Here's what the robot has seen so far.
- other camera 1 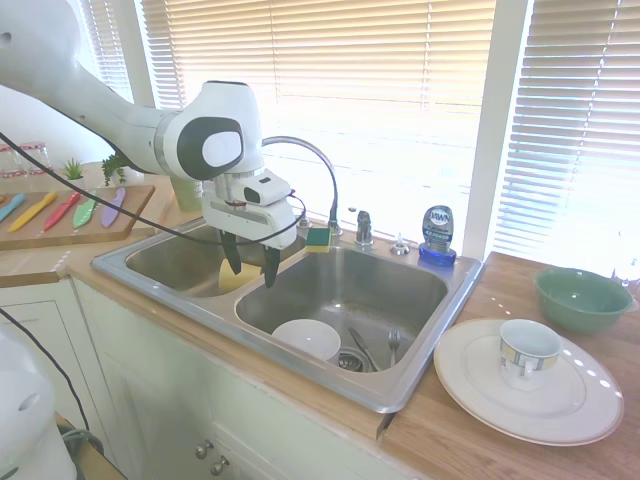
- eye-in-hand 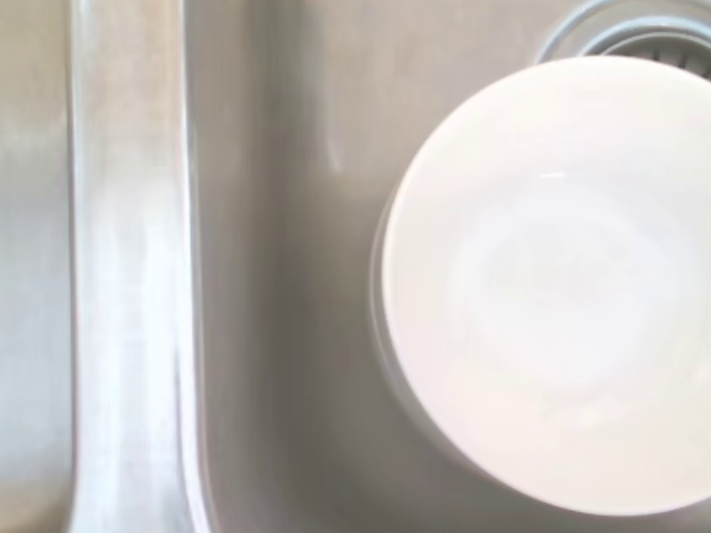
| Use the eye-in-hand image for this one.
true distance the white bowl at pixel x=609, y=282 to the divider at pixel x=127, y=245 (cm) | 19.4 |
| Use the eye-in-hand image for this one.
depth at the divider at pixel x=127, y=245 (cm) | 22.6 |
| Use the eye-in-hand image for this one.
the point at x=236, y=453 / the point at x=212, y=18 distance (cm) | 12.3 |
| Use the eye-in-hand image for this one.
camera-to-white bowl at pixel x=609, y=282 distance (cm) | 35.3 |
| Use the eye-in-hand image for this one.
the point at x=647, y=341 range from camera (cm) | 35.0 |
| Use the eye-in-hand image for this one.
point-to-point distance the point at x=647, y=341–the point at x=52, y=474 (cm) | 25.7 |
